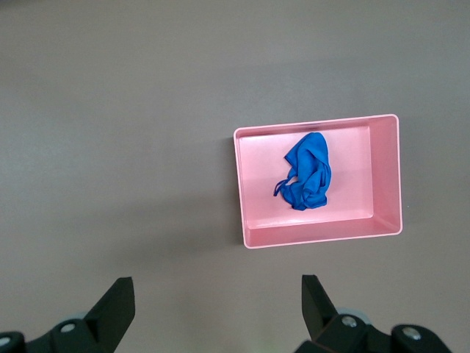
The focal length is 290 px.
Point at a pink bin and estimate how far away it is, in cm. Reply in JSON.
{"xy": [388, 177], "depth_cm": 59.2}
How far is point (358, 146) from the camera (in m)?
0.644
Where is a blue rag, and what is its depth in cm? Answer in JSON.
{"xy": [308, 172], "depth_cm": 61.5}
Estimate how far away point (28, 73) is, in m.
0.626
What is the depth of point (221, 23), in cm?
61.2
